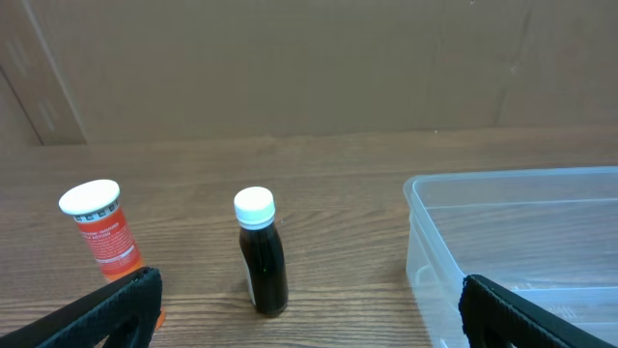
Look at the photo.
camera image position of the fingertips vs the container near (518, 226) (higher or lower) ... lower
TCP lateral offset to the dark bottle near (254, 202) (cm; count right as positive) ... -4
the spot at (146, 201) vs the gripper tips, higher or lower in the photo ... higher
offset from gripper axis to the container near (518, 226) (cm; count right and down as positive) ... 21, 11
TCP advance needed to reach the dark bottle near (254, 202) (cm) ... 13
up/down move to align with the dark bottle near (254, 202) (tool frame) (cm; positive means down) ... 5
